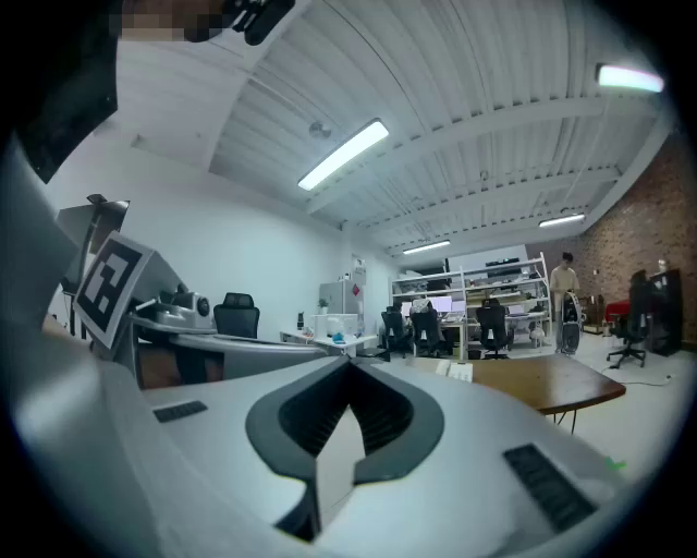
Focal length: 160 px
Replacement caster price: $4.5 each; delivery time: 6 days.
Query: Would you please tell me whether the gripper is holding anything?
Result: The gripper doesn't appear to be holding any object.
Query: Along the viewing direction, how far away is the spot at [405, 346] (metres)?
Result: 3.44
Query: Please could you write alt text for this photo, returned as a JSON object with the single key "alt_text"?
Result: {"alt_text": "Fisheye view past a gripper into a bright office with desks, black chairs, white shelving and a brick wall."}
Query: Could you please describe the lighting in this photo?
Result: The room is brightly lit by long ceiling lights, while the corners of the image are dark.
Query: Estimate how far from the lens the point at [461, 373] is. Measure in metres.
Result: 0.56
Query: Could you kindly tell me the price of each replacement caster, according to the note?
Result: $4.5 each
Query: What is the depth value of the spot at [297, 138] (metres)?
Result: 1.48
